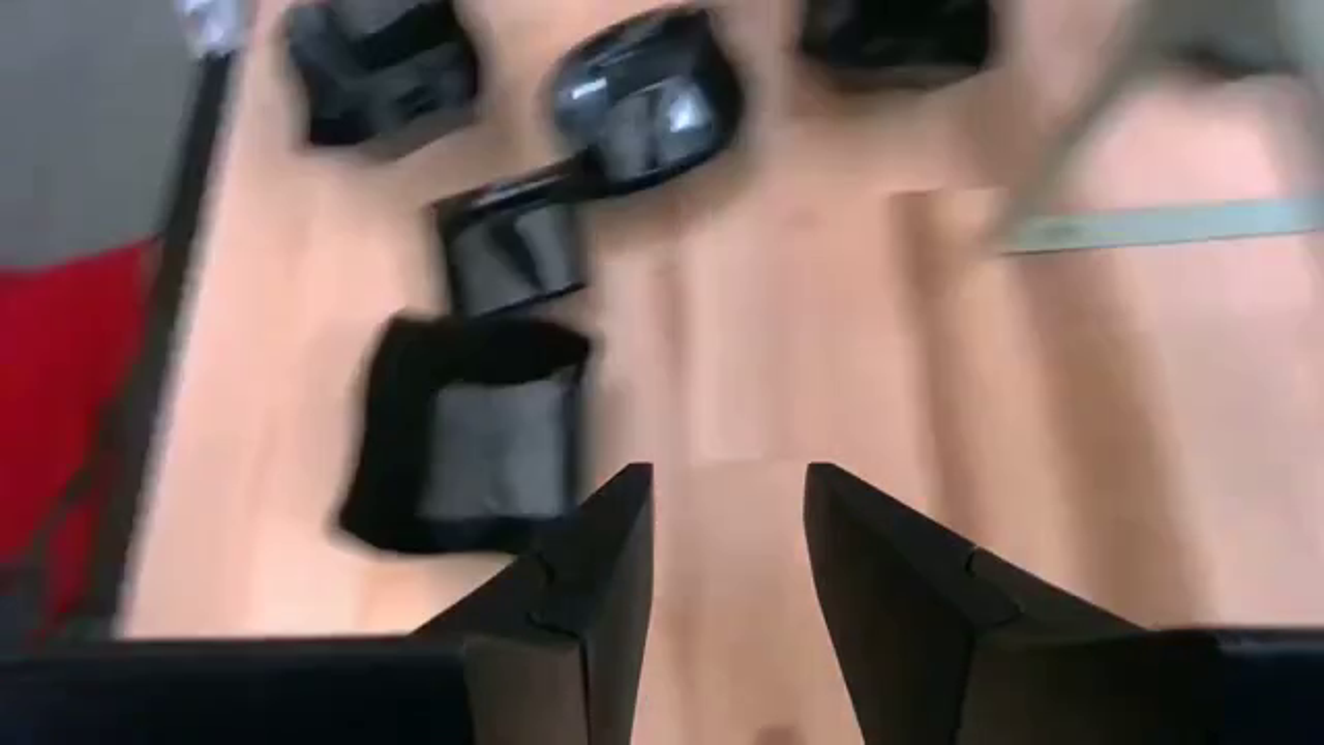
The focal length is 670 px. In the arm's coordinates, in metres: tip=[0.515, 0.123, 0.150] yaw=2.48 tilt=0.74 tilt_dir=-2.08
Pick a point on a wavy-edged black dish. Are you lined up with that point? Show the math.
Wavy-edged black dish: at (383, 54)
Where the gripper would land if lowered straight down: (757, 567)
Offset right in the picture ≈ -0.164 m
Offset up in the picture ≈ 0.228 m
Picture right, in the arm's axes = (cos(yaw), sin(yaw)) = (cos(2.48), sin(2.48)) = (-0.789, 0.614)
Picture up, in the arm's axes = (-sin(yaw), cos(yaw)) = (-0.614, -0.789)
Move = offset right * picture right + offset up * picture up = -0.164 * (-0.789, 0.614) + 0.228 * (-0.614, -0.789) = (-0.011, -0.281) m
Goal = tip + move = (0.515, 0.123) + (-0.011, -0.281) = (0.504, -0.158) m
Distance to move = sqrt((-0.011)^2 + (-0.281)^2) = 0.281 m
Lined up (within 0.02 m)? 0.281 >= 0.02, so no
